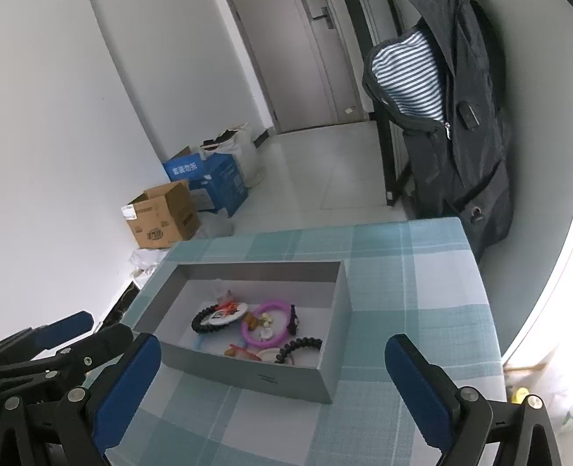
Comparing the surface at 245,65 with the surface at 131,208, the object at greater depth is the surface at 245,65.
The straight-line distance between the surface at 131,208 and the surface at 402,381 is 112.2 cm.
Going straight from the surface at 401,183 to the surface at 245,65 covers 185.9 cm.
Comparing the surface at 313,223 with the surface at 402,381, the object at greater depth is the surface at 313,223.
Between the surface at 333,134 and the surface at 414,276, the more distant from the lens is the surface at 333,134.
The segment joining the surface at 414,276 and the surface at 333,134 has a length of 203.8 cm.
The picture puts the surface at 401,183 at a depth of 109.1 cm.
